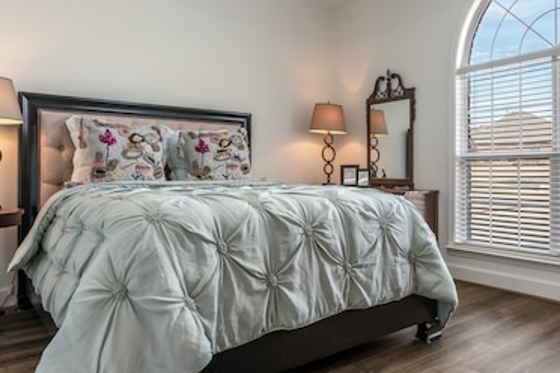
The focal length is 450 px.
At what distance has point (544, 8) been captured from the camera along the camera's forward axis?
10.1 ft

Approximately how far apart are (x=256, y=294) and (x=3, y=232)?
2490 mm

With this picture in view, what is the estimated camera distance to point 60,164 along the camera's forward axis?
11.5ft

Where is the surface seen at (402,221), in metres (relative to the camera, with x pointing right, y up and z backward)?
(0.65, -0.18, -2.27)

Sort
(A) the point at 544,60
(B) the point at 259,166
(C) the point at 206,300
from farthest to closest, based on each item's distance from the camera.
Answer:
(B) the point at 259,166 → (A) the point at 544,60 → (C) the point at 206,300

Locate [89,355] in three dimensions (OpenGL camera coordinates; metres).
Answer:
(-0.55, -0.51, -1.49)

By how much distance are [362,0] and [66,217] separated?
3.70 m

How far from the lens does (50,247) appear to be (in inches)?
97.0

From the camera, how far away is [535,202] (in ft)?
10.3

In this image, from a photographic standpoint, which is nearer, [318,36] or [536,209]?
[536,209]

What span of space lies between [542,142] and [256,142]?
8.73 ft

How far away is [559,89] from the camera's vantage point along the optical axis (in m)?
2.94

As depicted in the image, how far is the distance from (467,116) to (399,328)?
2.17 metres

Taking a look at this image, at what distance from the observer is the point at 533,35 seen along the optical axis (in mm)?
3132

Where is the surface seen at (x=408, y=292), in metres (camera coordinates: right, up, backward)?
(0.67, -0.55, -2.25)

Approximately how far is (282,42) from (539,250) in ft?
10.5

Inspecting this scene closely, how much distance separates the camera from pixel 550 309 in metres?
2.81

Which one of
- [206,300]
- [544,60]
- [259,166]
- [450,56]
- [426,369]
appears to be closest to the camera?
[206,300]

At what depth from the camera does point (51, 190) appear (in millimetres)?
3476

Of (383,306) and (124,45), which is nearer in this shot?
(383,306)

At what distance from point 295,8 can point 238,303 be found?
388 cm

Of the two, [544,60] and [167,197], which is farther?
[544,60]

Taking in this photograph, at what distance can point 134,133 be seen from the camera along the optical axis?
343 cm
